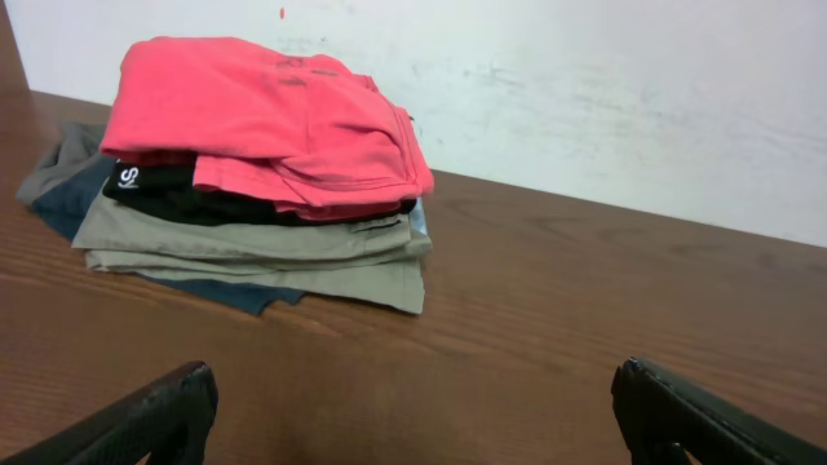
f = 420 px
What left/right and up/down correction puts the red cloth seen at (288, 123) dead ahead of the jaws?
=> Left 9.2 cm and up 1.1 cm.
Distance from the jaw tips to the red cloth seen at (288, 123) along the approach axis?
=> Roughly 23.4 cm.
